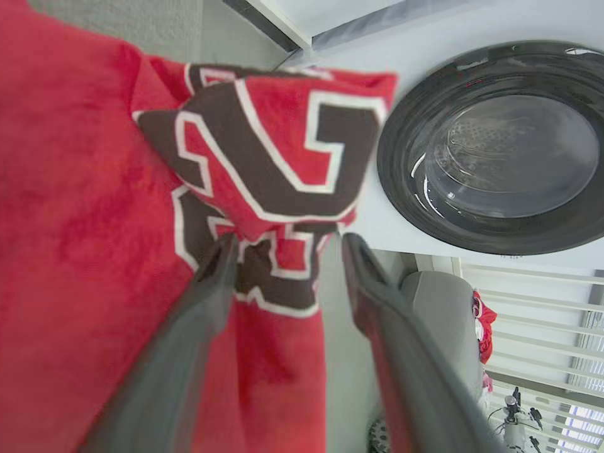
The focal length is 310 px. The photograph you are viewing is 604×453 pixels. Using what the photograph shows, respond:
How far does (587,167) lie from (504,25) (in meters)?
0.30

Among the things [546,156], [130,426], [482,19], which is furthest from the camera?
[546,156]

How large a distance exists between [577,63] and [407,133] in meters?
0.27

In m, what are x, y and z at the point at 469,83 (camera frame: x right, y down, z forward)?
(0.294, -0.250, 0.550)

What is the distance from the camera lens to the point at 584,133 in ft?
1.78

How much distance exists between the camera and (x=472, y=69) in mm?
527

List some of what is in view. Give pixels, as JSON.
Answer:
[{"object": "garment", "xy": [40, 221]}]

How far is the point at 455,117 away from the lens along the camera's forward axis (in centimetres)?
61.0

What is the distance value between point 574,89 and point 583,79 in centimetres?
1.9

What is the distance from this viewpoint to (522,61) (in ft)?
1.66

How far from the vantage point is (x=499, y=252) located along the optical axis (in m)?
0.72

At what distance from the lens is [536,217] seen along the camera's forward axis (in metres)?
0.65

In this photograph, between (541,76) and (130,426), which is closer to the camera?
(130,426)

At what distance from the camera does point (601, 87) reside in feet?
1.59

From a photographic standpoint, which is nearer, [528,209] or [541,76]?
[541,76]

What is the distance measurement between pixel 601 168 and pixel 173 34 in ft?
2.33

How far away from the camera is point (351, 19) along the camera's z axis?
26.01 inches

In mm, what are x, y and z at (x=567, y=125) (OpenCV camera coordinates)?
(465, -177, 550)
